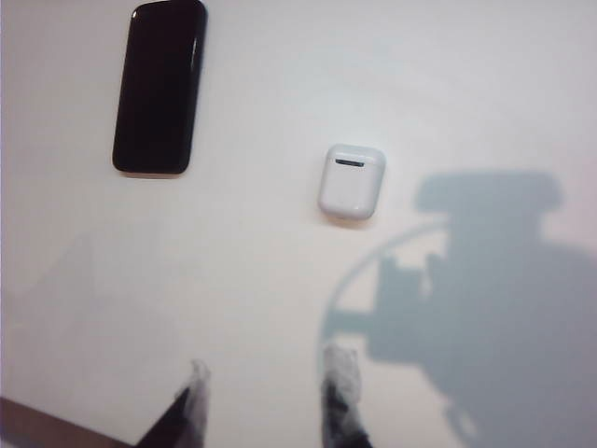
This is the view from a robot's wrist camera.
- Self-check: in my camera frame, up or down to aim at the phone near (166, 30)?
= up
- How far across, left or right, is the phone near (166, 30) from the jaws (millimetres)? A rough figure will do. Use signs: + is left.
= +126
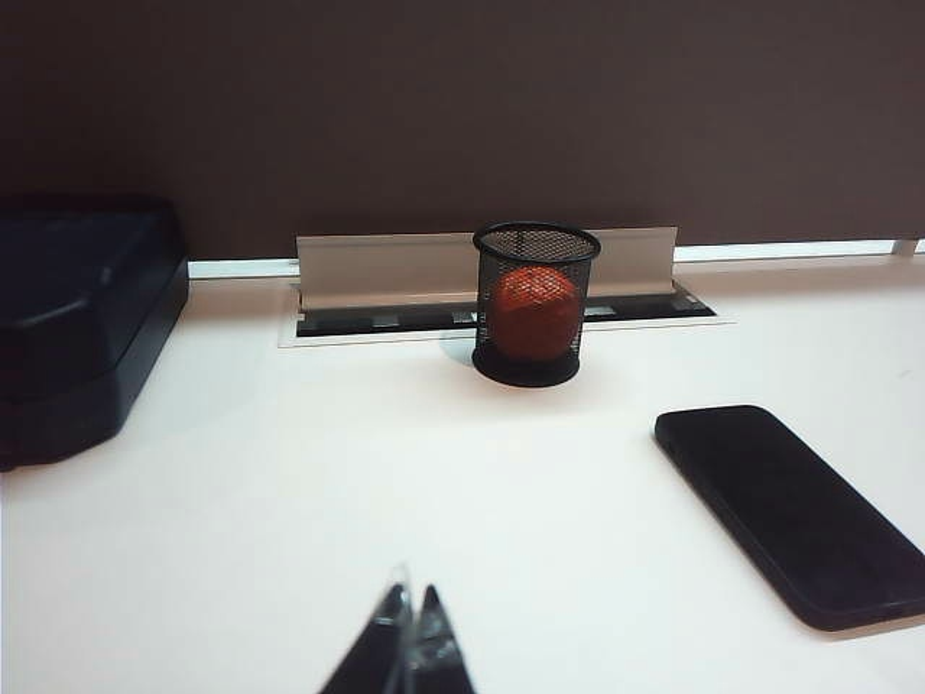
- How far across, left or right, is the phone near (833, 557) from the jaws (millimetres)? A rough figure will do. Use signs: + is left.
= -181
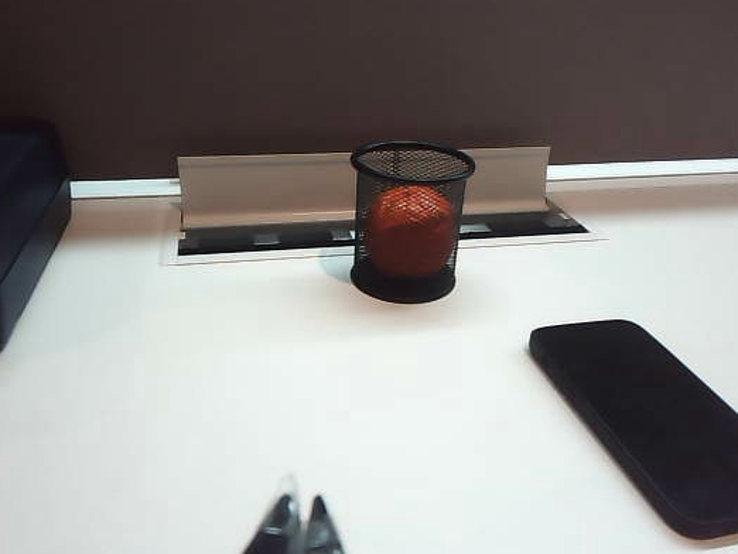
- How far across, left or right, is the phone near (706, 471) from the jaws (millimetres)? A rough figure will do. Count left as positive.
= -177
